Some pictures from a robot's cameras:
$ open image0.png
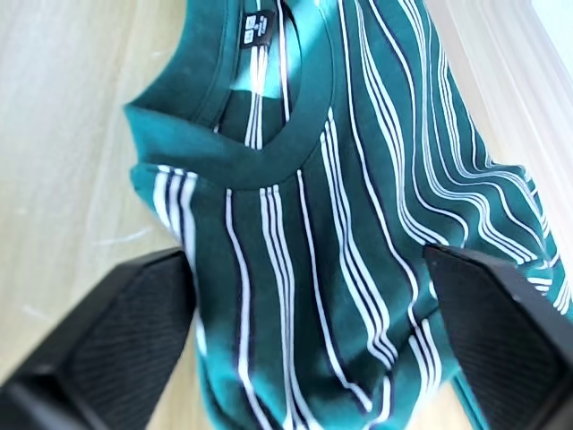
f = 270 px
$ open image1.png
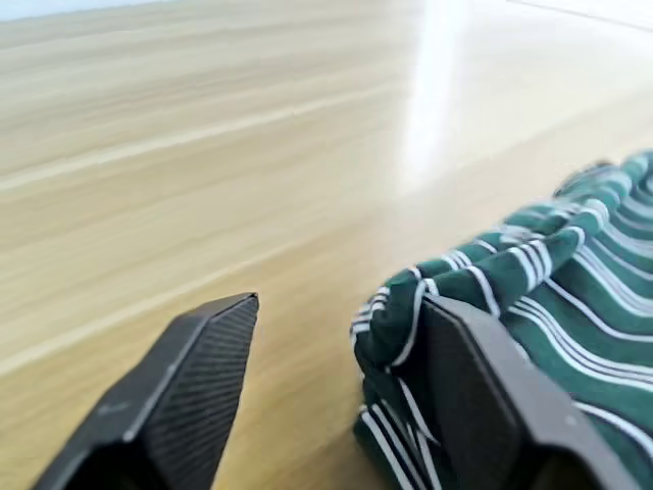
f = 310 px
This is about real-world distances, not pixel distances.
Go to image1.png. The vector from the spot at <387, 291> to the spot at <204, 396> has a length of 5.3 cm.
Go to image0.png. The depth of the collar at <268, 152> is 12.1 cm.
